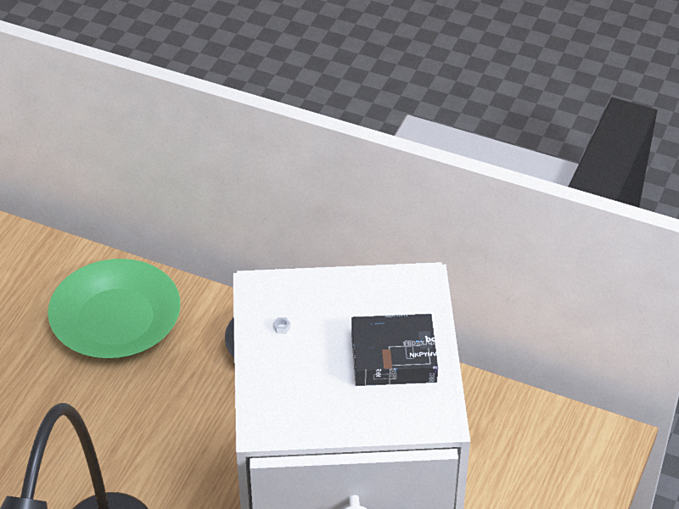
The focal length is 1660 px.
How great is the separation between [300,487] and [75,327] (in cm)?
69.7

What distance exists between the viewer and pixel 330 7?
4241mm

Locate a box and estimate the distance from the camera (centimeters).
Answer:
(394,349), 168.2 centimeters

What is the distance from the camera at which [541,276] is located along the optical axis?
211.3 centimetres

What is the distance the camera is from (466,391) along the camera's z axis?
219.3cm

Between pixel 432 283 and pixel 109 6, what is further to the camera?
pixel 109 6

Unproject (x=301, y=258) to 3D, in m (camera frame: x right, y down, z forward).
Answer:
(-0.052, 0.005, 2.284)

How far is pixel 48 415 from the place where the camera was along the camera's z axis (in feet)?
5.605

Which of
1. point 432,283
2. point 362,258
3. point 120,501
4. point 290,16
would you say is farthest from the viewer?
point 290,16

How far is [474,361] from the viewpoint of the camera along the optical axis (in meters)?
2.285

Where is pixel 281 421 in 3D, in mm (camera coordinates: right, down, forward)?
(-58, 166, 1653)

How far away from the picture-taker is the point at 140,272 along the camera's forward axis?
2.315 meters

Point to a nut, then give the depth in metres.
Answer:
(281,329), 1.725 metres

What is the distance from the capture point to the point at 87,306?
90.12 inches

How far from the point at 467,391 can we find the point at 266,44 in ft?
6.888

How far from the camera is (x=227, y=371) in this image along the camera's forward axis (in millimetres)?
2216

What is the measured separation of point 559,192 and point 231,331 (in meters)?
0.502

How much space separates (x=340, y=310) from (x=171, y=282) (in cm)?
59.0

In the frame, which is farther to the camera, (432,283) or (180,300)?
(180,300)
